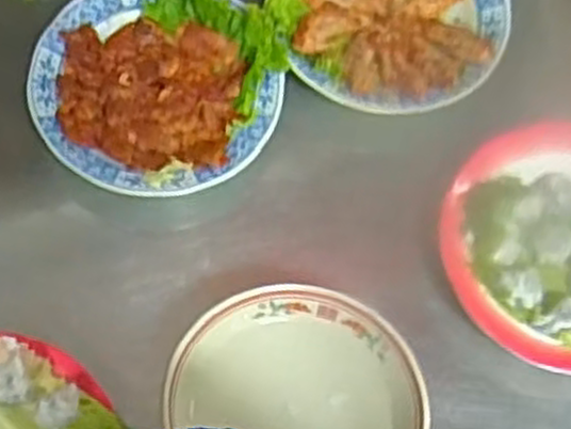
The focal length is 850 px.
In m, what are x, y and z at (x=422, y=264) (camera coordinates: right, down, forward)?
(0.091, 0.034, 0.584)

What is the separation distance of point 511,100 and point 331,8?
0.647ft

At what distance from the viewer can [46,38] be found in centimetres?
58.2

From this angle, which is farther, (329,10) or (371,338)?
(329,10)

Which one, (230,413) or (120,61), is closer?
(230,413)

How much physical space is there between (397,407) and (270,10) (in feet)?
0.926

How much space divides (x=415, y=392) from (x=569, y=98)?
0.313 meters

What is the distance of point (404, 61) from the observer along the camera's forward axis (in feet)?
2.003

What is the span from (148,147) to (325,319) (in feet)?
0.535

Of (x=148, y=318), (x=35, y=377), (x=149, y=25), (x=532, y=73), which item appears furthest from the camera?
(x=532, y=73)

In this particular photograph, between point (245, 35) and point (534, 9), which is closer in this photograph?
point (245, 35)

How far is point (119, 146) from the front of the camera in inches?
21.91

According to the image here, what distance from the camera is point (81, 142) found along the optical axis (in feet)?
1.815

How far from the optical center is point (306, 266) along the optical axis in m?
0.571

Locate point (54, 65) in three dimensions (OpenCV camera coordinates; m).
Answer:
(-0.156, -0.100, 0.576)

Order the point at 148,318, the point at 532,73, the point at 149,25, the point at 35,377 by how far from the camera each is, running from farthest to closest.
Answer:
the point at 532,73 > the point at 149,25 > the point at 148,318 > the point at 35,377

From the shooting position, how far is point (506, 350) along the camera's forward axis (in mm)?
537

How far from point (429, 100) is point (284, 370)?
0.212m

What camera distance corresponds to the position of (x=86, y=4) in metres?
0.598

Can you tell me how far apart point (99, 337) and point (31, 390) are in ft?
0.241

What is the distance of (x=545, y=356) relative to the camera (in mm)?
527

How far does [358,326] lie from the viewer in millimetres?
510

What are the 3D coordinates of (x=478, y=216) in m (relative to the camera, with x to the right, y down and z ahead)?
(0.124, 0.002, 0.567)
